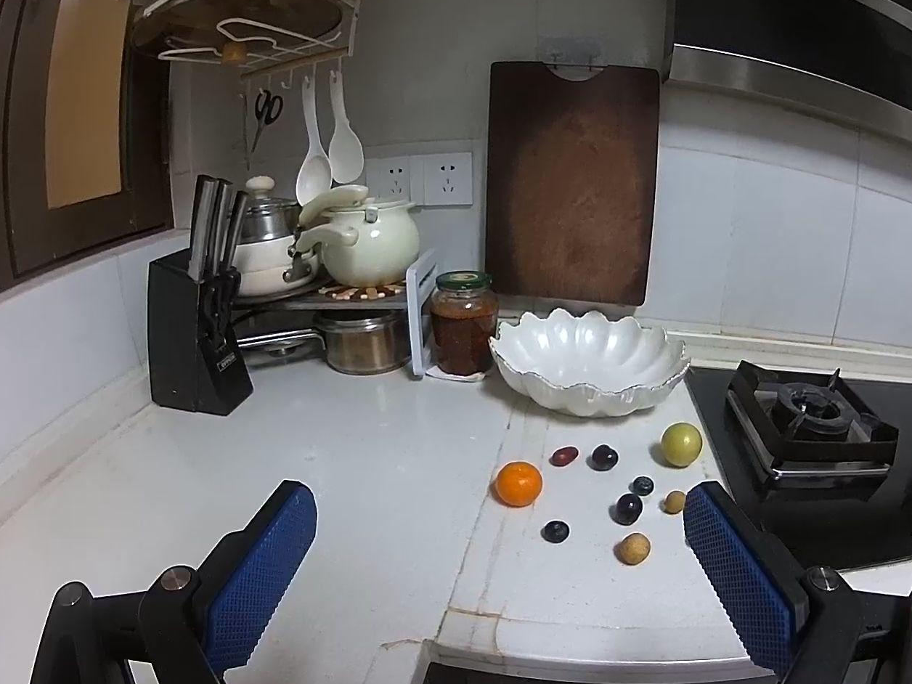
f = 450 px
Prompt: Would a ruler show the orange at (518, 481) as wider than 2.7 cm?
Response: Yes.

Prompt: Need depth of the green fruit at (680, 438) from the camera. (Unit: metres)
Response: 0.451

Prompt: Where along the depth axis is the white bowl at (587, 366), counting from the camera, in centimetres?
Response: 69.9

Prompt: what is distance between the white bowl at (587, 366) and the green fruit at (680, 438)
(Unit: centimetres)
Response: 26.4

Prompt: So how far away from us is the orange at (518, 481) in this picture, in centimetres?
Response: 41.0

